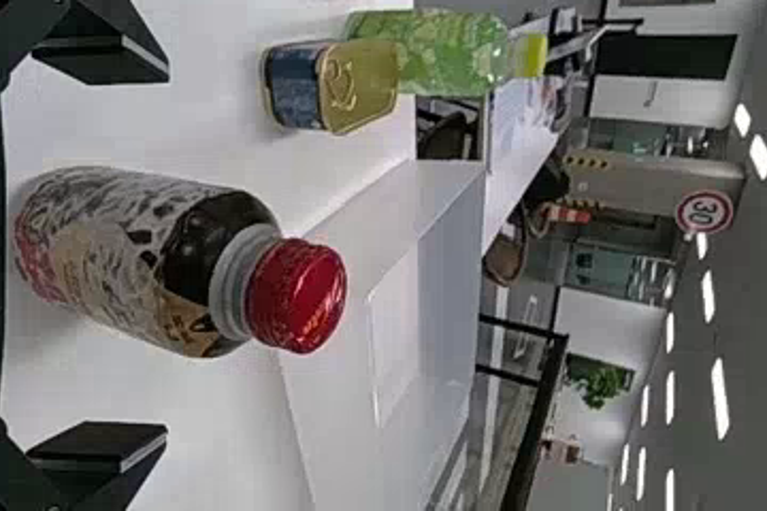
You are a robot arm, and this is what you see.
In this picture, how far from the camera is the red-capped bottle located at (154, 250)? 5.8 inches.
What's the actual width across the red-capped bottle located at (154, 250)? 2.3 inches.
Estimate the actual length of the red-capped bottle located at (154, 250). 5.1 inches.
